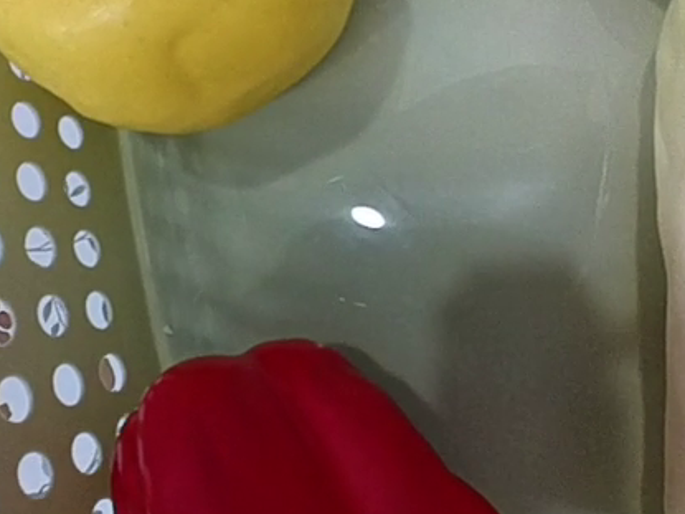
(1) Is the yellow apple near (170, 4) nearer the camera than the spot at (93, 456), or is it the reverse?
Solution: The yellow apple near (170, 4) is closest.
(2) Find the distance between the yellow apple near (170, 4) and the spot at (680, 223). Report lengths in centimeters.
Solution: Around 8.8 cm, point to point.
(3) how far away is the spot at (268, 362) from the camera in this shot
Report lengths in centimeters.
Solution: Roughly 9.7 cm from the viewpoint.
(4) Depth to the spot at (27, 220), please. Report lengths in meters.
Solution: The camera is 0.105 m from the spot at (27, 220).
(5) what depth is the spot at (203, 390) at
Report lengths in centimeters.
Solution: The depth is 8.6 cm.
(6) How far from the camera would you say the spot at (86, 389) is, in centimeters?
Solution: Estimated at 11.0 cm.
